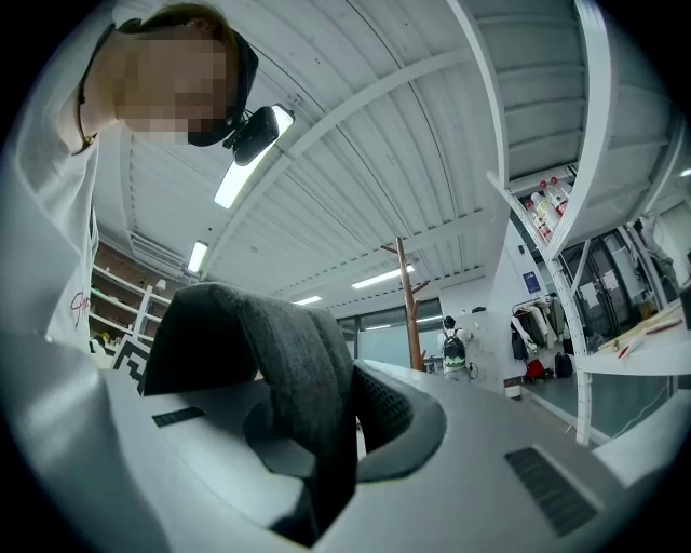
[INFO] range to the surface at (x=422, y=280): 3.72 metres.
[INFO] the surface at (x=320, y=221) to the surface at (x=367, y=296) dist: 2.91 metres.
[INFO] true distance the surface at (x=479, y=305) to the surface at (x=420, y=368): 3.44 metres.
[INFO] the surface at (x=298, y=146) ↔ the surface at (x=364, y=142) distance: 0.63 metres.
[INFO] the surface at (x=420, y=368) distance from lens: 0.50 metres.
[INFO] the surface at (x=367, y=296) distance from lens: 4.62 metres.
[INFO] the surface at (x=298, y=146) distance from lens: 1.18 metres.
